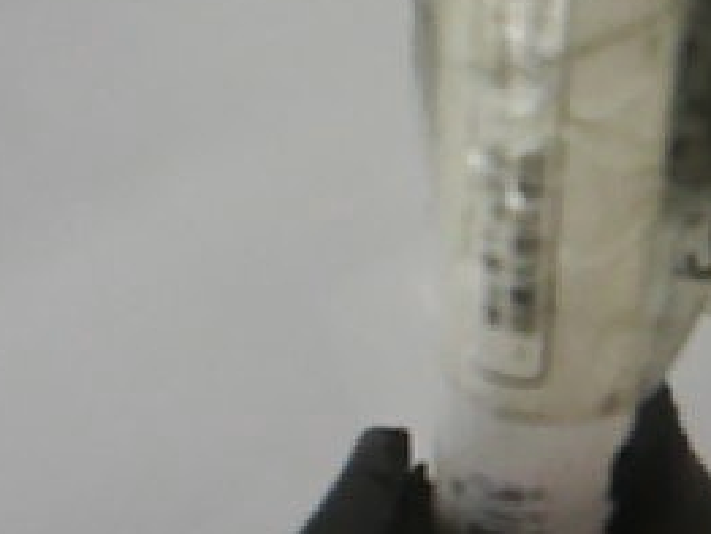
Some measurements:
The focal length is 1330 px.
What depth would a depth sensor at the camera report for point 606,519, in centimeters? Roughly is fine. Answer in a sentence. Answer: The camera is 10 cm from point 606,519.
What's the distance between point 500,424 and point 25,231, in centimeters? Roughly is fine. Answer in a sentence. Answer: The distance is about 19 cm.
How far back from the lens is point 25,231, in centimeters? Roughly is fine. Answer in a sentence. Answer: The depth is 27 cm.
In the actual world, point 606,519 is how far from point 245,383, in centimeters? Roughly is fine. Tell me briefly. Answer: Best guess: 21 cm.
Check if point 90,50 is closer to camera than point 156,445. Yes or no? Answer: yes
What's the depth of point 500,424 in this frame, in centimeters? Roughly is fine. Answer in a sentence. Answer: It's 9 cm away.
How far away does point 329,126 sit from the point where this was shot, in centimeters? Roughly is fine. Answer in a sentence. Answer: It's about 28 cm away.
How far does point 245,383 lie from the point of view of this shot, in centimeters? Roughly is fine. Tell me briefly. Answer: Roughly 30 cm from the viewpoint.
